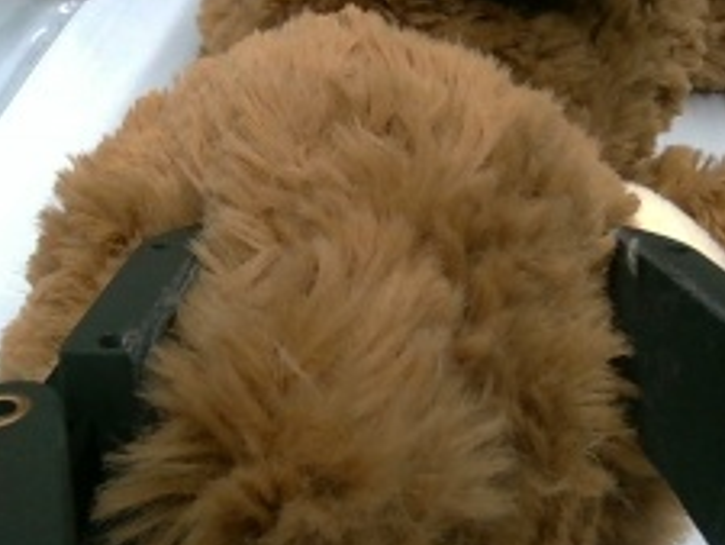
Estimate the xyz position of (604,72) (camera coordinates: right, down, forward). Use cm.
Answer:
(6.0, -5.0, 17.1)

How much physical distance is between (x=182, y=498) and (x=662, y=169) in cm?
15.6

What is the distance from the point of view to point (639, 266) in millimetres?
93

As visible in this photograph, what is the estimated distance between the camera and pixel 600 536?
0.092 metres

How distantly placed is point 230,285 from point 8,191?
0.204m

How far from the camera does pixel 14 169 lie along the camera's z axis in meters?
0.257

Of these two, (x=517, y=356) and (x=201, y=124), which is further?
(x=201, y=124)

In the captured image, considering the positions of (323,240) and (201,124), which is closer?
(323,240)

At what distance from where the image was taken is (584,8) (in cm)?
16.9

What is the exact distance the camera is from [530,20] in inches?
6.58

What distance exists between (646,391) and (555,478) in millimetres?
17

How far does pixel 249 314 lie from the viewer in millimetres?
82

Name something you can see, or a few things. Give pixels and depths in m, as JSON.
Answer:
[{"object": "bear", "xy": [391, 327], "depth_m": 0.082}]

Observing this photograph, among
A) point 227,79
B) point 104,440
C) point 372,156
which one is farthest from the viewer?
point 227,79

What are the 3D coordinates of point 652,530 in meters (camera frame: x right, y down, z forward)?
(0.038, 0.034, 0.094)

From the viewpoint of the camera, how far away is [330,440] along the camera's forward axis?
0.076 meters

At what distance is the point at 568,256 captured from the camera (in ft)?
0.308

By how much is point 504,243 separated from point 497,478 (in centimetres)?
2.9
